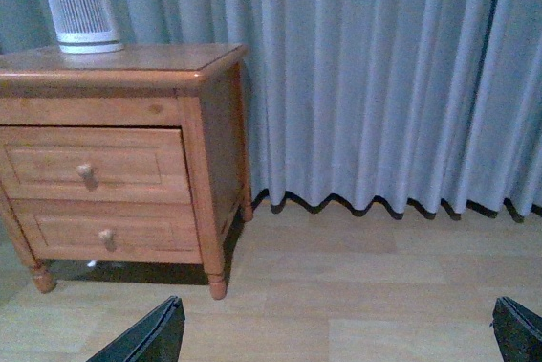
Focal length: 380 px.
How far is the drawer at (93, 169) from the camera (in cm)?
73.9
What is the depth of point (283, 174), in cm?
115.8
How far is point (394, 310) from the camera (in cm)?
87.9
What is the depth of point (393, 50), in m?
0.96
